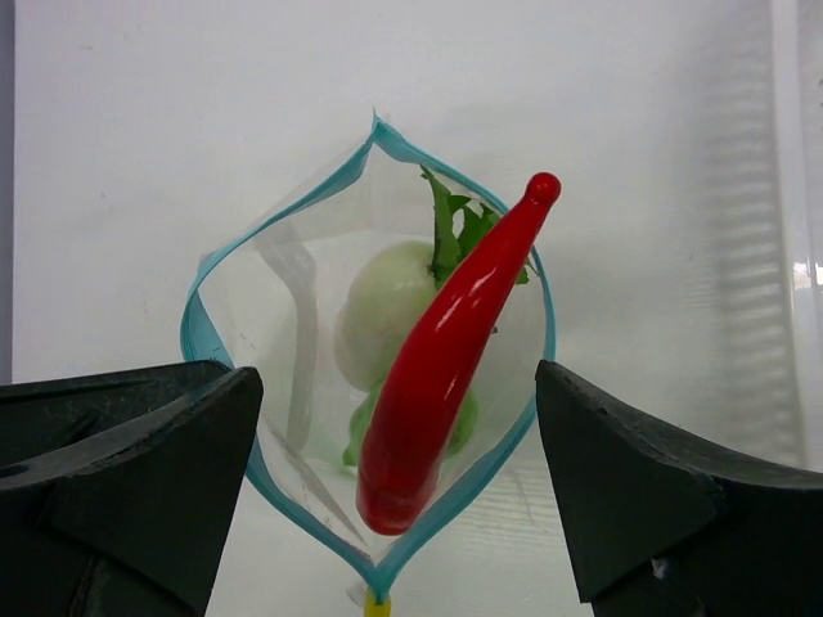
Q: i need the depth for the red chili
Answer in millimeters. Use a full sentence.
A: The distance from the camera to the red chili is 144 millimetres.
Q: how far sideways is the red chili from the tool tip
Answer in millimeters. Use a full sentence.
A: Centering the tool tip on the red chili calls for a sideways translation of 12 millimetres right.
